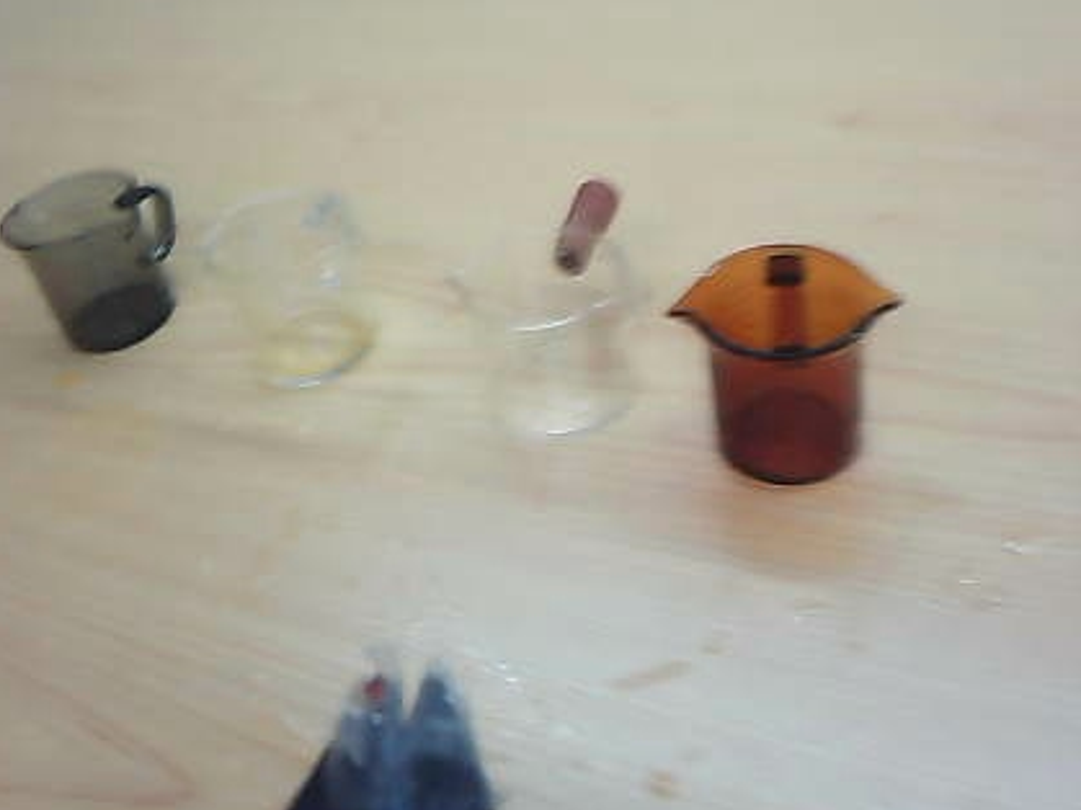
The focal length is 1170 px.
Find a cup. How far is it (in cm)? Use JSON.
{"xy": [83, 238], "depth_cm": 49.3}
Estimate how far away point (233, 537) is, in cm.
41.7
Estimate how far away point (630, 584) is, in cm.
37.2
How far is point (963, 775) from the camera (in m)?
0.306
